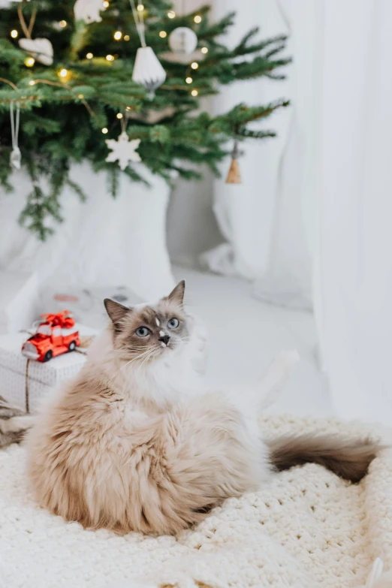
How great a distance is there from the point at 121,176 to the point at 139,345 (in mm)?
1195

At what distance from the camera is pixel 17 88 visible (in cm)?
144

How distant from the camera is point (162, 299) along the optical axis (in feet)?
3.24

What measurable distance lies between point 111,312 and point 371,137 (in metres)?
0.99

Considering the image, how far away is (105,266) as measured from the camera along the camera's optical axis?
81.4 inches

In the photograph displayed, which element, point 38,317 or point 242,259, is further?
point 242,259

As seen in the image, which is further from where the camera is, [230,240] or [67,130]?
[230,240]

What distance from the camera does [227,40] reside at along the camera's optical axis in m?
2.46

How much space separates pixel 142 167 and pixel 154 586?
1.53 metres

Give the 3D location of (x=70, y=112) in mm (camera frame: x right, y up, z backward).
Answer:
(-399, 576, -1837)

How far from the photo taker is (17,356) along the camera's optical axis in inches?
51.3

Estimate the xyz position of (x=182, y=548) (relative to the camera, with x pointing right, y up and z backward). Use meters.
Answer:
(-0.02, -0.37, -0.84)

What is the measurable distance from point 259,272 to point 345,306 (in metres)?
0.98

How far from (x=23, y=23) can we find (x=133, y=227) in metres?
0.72

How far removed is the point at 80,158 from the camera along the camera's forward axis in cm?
178

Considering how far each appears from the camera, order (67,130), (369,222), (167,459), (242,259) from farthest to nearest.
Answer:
1. (242,259)
2. (67,130)
3. (369,222)
4. (167,459)

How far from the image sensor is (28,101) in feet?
4.51

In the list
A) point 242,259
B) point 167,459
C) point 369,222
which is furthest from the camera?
point 242,259

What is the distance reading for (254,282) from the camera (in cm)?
259

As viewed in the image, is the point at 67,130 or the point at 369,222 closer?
the point at 369,222

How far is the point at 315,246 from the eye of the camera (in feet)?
5.47

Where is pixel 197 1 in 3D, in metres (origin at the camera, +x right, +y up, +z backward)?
(0.01, 1.34, -2.65)

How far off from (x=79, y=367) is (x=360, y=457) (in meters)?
0.61
